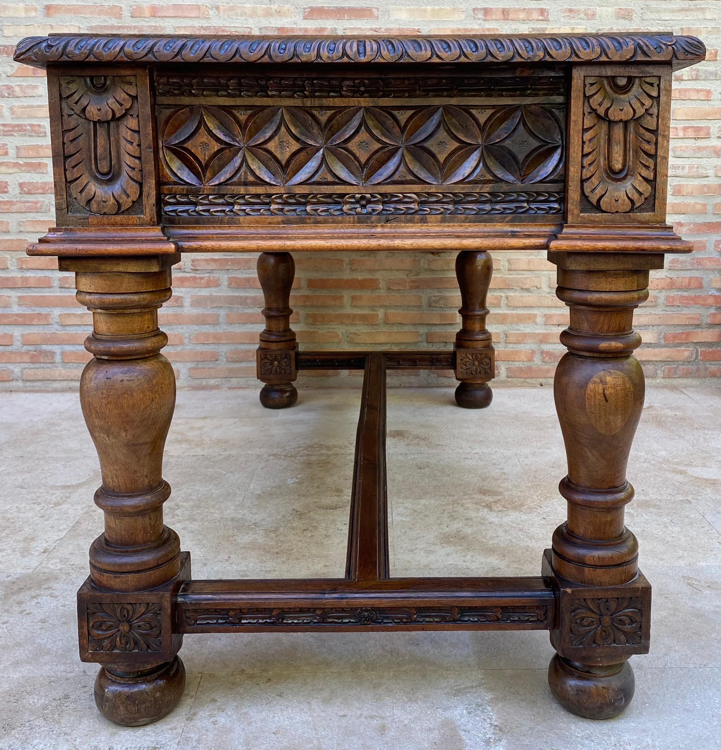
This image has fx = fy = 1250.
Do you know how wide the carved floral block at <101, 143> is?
about 0.09 m
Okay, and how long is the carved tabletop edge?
about 0.79 m
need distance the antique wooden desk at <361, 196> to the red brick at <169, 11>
about 1.85 m
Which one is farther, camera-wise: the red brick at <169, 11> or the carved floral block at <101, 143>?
the red brick
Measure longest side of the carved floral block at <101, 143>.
about 0.16 m
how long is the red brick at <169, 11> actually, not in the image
about 0.20 m
